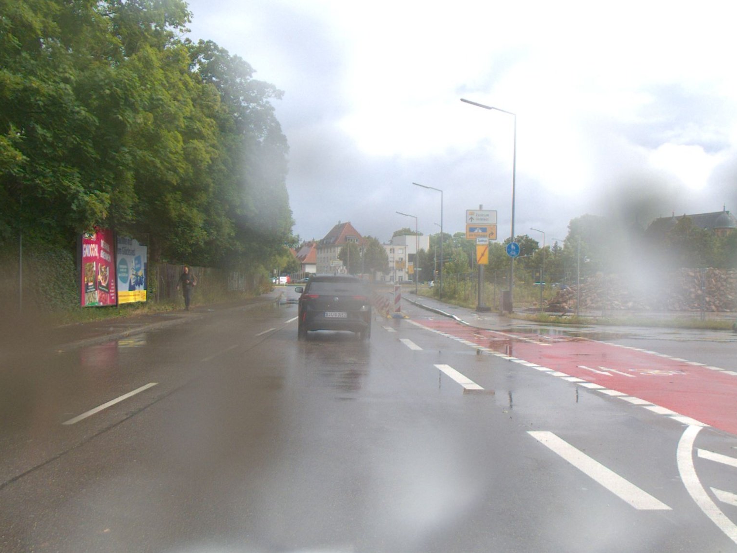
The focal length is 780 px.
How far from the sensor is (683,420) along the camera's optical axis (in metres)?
8.46

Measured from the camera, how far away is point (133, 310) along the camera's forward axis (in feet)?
96.4

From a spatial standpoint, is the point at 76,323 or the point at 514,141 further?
the point at 514,141

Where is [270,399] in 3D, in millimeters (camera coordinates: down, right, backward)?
(1433, -1203, -9603)

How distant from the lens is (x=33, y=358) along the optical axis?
581 inches

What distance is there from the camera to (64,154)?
54.6 feet

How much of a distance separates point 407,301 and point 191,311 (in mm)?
8826

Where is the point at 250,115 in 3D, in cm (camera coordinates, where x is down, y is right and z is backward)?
(-941, -724, -4803)

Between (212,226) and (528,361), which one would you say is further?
(212,226)

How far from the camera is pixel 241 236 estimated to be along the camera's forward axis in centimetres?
4749

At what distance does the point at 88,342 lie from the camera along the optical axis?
1773 cm

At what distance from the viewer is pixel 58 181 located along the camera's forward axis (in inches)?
656

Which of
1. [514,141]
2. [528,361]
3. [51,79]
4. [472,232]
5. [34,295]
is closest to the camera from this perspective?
[528,361]

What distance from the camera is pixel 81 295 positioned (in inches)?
971

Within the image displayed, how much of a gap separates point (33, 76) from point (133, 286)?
14.5 m

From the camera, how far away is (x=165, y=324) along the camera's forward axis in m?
24.4

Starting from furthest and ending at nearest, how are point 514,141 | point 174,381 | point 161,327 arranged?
point 514,141 → point 161,327 → point 174,381

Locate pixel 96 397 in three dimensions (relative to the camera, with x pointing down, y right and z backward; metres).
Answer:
(1.45, -3.42, -9.87)

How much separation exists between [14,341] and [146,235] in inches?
609

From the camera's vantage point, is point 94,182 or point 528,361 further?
point 94,182

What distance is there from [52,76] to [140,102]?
200 centimetres

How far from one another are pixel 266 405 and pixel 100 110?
35.3ft

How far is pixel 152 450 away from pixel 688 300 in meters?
41.1
